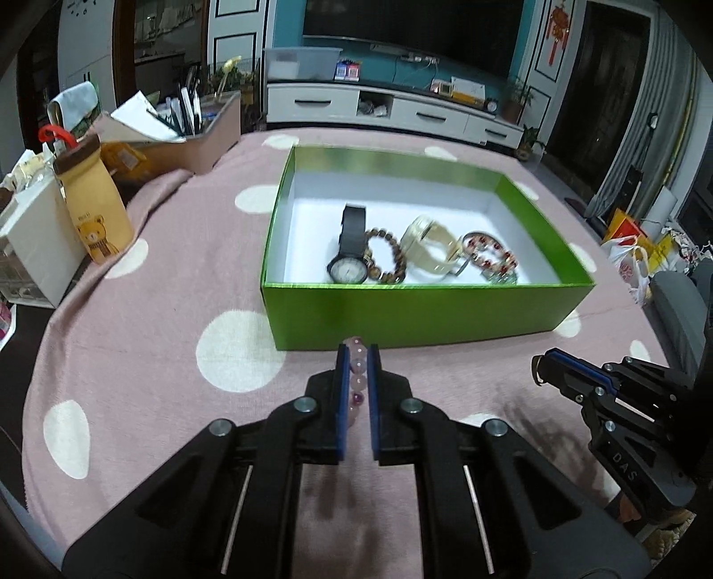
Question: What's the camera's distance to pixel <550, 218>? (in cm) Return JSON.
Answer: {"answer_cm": 41.0}

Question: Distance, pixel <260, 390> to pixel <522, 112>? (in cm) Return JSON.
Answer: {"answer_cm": 281.7}

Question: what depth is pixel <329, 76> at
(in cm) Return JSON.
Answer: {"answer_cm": 139.8}

